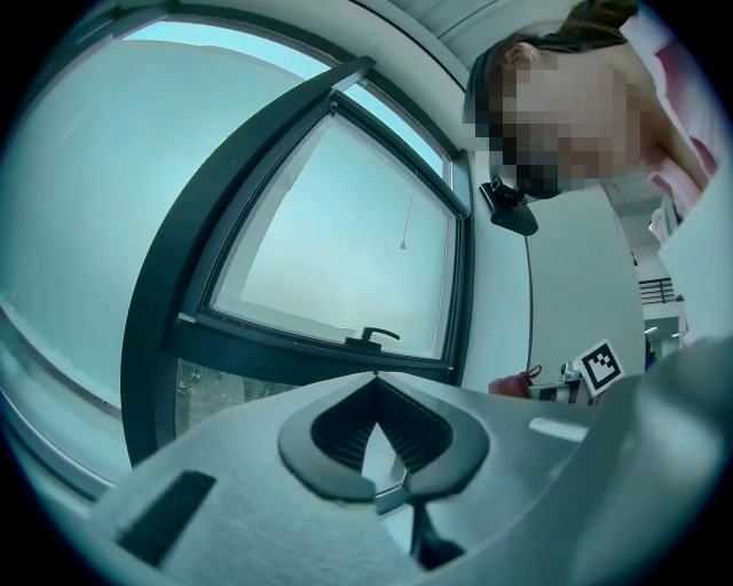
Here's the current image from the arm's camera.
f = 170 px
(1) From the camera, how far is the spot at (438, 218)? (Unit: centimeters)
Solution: 82.4
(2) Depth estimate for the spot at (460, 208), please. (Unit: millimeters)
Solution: 790
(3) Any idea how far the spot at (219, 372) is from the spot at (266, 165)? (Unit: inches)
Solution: 19.2
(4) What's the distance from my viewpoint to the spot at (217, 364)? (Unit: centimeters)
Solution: 26.2
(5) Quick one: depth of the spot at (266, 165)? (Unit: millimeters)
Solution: 312
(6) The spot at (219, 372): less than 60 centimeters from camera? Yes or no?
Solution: Yes.
